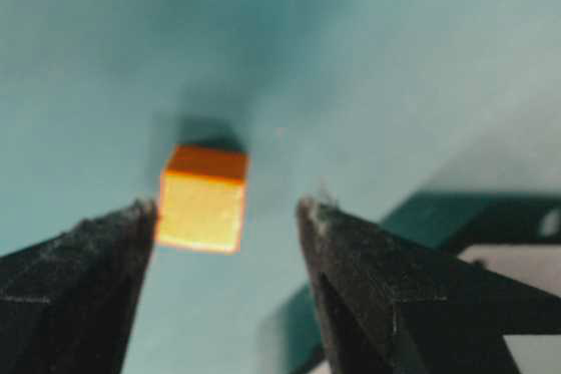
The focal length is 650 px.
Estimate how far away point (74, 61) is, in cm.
21.6
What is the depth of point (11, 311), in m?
0.085
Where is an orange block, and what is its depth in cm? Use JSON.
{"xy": [203, 179], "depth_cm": 19.7}
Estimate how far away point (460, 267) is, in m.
0.098
